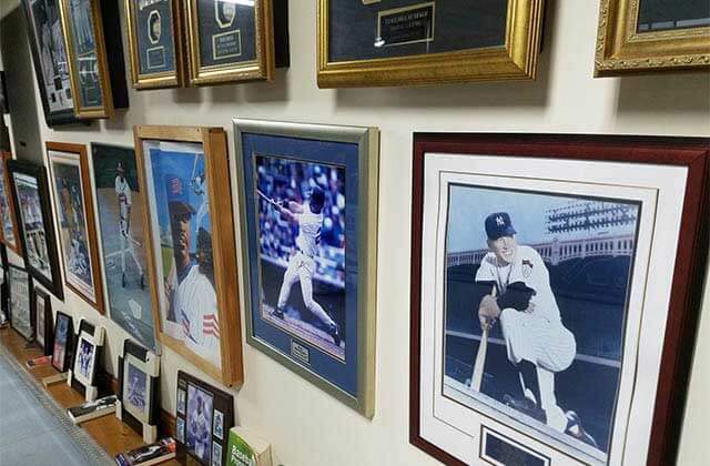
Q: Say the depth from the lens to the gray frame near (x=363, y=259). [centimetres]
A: 112.7 centimetres
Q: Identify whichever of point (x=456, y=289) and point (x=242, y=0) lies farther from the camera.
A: Point (x=242, y=0)
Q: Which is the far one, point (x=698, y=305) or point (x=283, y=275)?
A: Point (x=283, y=275)
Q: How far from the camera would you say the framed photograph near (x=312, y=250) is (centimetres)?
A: 122.7 centimetres
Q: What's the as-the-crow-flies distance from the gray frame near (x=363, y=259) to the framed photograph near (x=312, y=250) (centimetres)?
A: 14.0 centimetres
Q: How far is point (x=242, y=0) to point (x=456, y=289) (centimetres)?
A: 68.4 centimetres
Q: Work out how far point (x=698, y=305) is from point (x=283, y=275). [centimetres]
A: 78.5 centimetres
